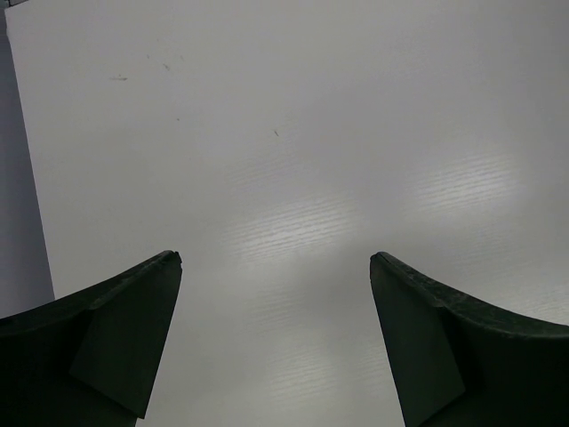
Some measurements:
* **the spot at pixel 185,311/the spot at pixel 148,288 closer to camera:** The spot at pixel 148,288
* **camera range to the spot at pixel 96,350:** 3.4 in
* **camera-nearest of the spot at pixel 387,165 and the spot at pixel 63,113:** The spot at pixel 387,165
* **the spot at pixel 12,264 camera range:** 14.8 in
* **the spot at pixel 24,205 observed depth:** 15.7 in
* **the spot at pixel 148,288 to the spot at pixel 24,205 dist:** 15.0 in
